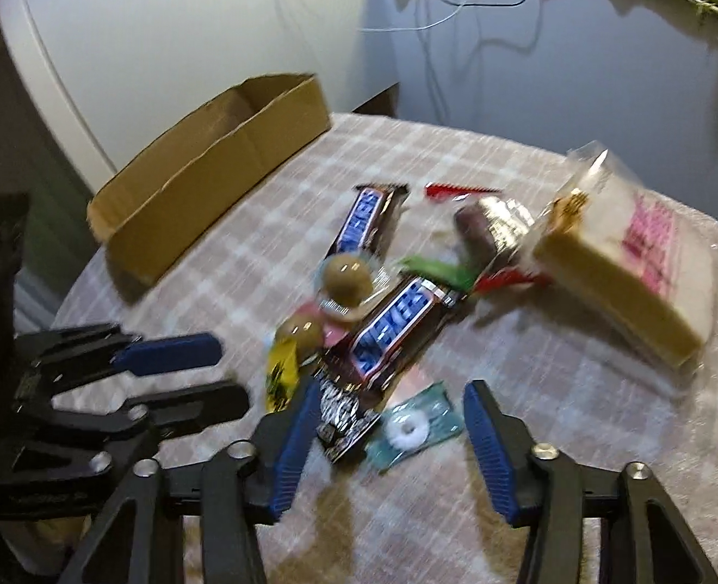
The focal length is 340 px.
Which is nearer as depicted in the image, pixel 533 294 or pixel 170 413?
pixel 170 413

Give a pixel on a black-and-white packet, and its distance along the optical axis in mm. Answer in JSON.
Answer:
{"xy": [341, 411], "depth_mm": 141}

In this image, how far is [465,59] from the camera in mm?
541

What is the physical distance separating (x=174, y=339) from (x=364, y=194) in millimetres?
145

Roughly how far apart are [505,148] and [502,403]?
20.9 centimetres

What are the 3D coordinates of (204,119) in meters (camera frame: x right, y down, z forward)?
(-0.204, -0.222, 0.360)

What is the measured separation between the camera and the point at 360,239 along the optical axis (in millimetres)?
194

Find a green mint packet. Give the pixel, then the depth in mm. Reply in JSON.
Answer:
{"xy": [414, 424], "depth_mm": 137}

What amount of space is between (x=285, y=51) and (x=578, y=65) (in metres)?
0.510

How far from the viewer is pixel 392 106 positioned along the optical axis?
74.9 centimetres

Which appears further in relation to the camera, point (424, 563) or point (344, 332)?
point (344, 332)

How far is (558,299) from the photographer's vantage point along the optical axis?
0.158 m

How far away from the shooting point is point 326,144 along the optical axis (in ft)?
1.007

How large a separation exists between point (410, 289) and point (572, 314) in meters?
0.089

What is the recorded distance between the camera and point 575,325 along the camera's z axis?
148 millimetres

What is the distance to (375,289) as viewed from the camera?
177 millimetres

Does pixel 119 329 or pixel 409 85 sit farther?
pixel 409 85

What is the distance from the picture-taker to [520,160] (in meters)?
0.230

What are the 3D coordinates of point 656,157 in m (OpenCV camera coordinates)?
(0.544, -0.261, 0.397)

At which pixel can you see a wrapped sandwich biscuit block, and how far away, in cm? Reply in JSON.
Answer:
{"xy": [626, 283], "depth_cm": 11.1}
